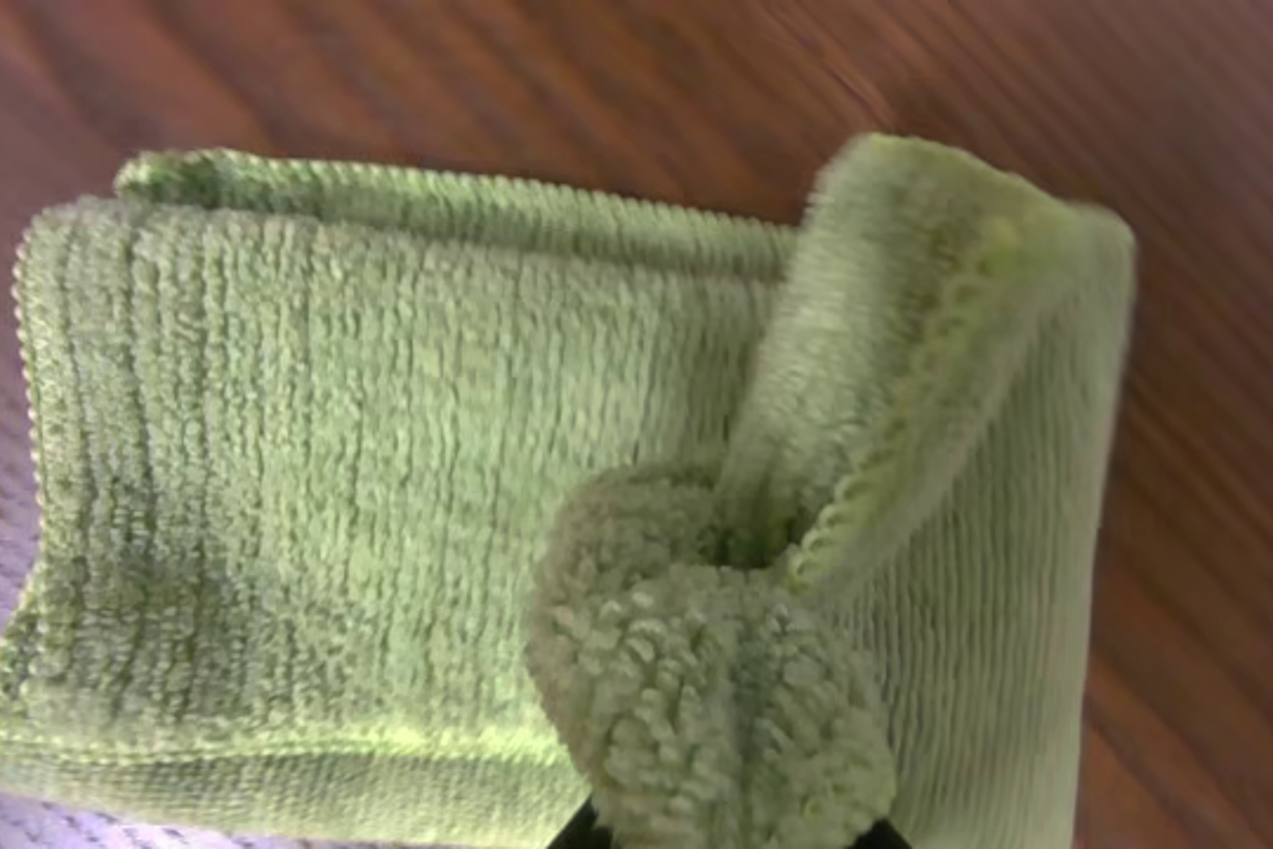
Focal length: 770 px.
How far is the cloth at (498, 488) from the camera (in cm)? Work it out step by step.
True size ≈ 17.3 cm
Edge pixels: (37, 481), (1100, 498)
Size in the image = √((1100 - 37)² + (498 - 481)²) = 1063 px
Distance from the camera = focal length · true size / size in the image = 770 · 17.3 / 1063 = 12.5 cm
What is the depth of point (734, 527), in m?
0.10
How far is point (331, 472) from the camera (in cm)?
12.0
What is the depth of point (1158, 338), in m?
0.16
